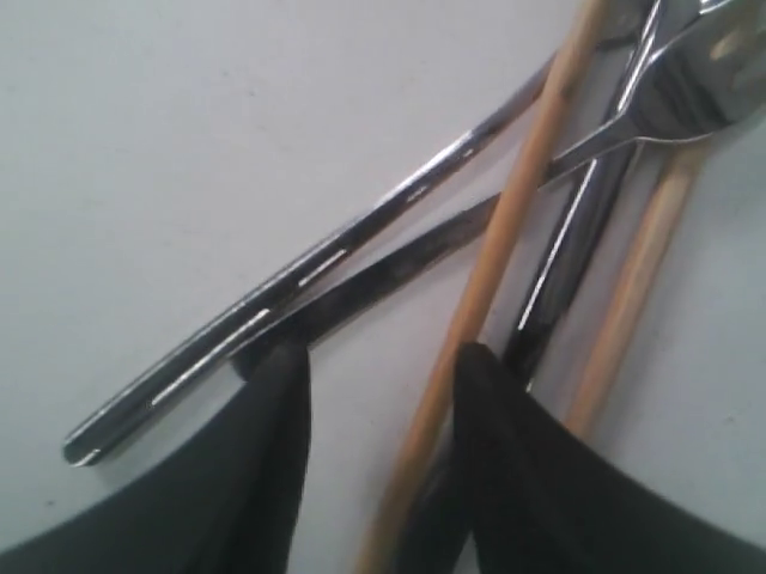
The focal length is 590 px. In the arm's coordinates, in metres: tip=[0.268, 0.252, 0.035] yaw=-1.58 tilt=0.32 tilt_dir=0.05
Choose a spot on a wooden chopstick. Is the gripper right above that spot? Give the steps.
Wooden chopstick: pixel (682, 170)
Where the gripper would land: (379, 380)
Error right in the picture ≈ 0.073 m
Error up in the picture ≈ 0.055 m
Picture right, in the arm's axes = (cos(yaw), sin(yaw)) = (cos(-1.58), sin(-1.58)) = (-0.009, -1.000)
Picture up, in the arm's axes = (-sin(yaw), cos(yaw)) = (1.000, -0.009)
Move = error right · picture right + error up · picture up = 0.073 · (-0.009, -1.000) + 0.055 · (1.000, -0.009) = (0.054, -0.073) m
Goal = tip + move = (0.268, 0.252) + (0.054, -0.073) = (0.322, 0.179) m
Length of the move = √(0.054² + (-0.073)²) = 0.091 m
Lined up (within 0.02 m)? 0.091 ≥ 0.02, so no
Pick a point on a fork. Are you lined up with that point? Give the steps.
Fork: pixel (692, 90)
Where the gripper would land: (379, 380)
Error right in the picture ≈ 0.071 m
Error up in the picture ≈ 0.073 m
Picture right, in the arm's axes = (cos(yaw), sin(yaw)) = (cos(-1.58), sin(-1.58)) = (-0.009, -1.000)
Picture up, in the arm's axes = (-sin(yaw), cos(yaw)) = (1.000, -0.009)
Move = error right · picture right + error up · picture up = 0.071 · (-0.009, -1.000) + 0.073 · (1.000, -0.009) = (0.072, -0.072) m
Goal = tip + move = (0.268, 0.252) + (0.072, -0.072) = (0.340, 0.180) m
Length of the move = √(0.072² + (-0.072)²) = 0.102 m
Lined up (within 0.02 m)? 0.102 ≥ 0.02, so no
